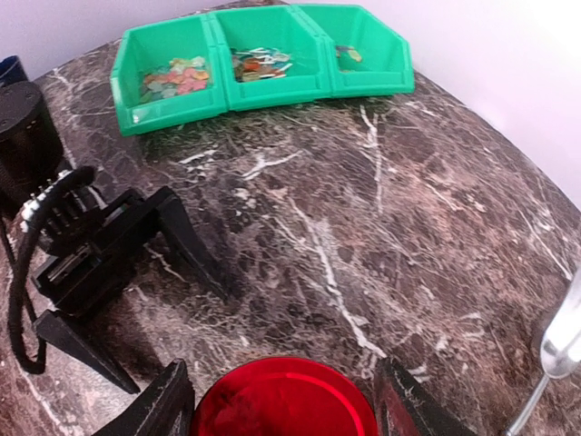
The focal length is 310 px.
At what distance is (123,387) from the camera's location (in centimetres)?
16.2

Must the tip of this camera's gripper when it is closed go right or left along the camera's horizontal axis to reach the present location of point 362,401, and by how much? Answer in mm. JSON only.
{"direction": "right", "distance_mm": 26}

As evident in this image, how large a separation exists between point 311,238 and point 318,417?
0.626 feet

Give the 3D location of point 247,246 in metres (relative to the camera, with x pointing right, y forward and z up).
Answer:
(-0.029, 0.262, -0.024)

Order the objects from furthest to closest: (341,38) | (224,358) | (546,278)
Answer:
(341,38) > (546,278) > (224,358)

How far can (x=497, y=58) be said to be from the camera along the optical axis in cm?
34.1

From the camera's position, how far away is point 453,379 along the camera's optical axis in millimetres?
202

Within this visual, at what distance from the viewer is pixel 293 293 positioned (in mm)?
241

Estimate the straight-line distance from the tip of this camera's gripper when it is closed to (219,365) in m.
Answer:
0.14

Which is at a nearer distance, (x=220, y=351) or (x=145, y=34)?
(x=220, y=351)

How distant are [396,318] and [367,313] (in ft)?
0.08

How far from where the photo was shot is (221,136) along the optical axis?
1.095 ft

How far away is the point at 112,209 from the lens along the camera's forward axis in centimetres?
19.5

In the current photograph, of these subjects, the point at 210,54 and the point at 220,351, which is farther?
the point at 210,54

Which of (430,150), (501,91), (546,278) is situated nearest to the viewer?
(546,278)

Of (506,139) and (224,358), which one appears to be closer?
(224,358)

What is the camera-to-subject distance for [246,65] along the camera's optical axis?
38.8cm

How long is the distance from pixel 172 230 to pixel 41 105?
12.7cm

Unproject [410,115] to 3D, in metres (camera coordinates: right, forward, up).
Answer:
(0.170, 0.373, 0.136)

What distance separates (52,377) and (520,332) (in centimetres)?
41.8

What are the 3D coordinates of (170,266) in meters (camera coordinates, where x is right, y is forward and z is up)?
(-0.094, 0.248, -0.040)

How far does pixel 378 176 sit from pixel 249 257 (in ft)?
0.52

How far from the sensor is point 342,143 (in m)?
0.34

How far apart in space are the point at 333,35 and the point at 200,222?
37.5 centimetres

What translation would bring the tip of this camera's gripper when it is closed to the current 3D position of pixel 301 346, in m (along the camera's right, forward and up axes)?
(0.014, 0.125, -0.043)

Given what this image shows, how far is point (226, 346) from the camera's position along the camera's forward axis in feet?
0.71

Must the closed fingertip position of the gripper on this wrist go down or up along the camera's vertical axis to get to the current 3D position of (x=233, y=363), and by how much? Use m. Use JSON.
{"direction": "down", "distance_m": 0.054}
